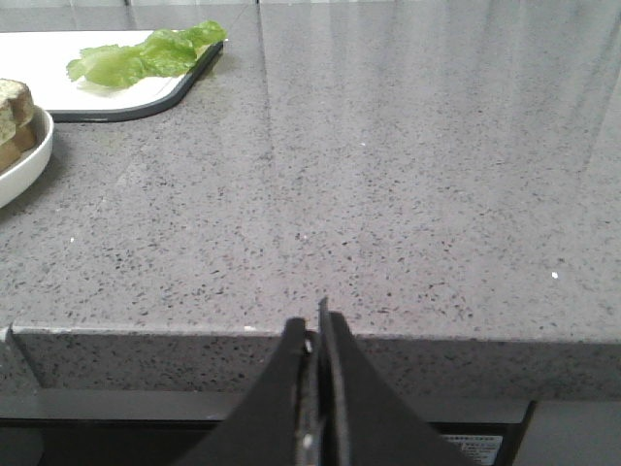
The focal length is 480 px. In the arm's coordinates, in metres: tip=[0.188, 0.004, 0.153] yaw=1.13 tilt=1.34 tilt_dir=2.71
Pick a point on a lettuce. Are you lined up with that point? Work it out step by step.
Lettuce: at (169, 52)
Where the gripper would land, going straight down: (329, 465)
Gap right in the image ≈ -0.126 m
Gap up in the image ≈ 0.359 m
Image right, in the arm's axes = (cos(yaw), sin(yaw)) = (cos(1.13), sin(1.13)) = (0.427, 0.904)
Image up, in the arm's axes = (-sin(yaw), cos(yaw)) = (-0.904, 0.427)
Move = gap right * image right + gap up * image up = -0.126 * (0.427, 0.904) + 0.359 * (-0.904, 0.427) = (-0.378, 0.039) m
New position = tip + move = (0.188, 0.004) + (-0.378, 0.039) = (-0.190, 0.043) m
Length of the move = sqrt((-0.378)^2 + 0.039^2) = 0.380 m
Lined up (within 0.02 m)? 0.380 >= 0.02, so no
